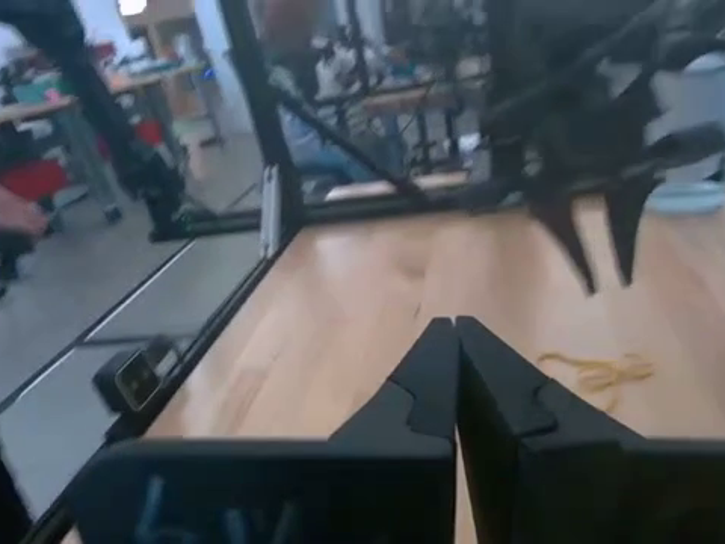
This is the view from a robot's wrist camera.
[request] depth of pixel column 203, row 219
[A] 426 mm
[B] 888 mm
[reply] [B] 888 mm
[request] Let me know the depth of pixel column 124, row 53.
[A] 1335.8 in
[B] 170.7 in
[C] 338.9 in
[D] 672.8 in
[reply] [B] 170.7 in
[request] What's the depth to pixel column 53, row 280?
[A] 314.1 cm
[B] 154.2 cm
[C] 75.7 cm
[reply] [A] 314.1 cm
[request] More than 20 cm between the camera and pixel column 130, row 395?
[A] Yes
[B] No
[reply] [A] Yes
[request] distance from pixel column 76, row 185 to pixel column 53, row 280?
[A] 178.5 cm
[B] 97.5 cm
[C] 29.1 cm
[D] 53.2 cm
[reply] [B] 97.5 cm
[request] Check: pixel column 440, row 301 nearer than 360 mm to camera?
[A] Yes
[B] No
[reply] [B] No
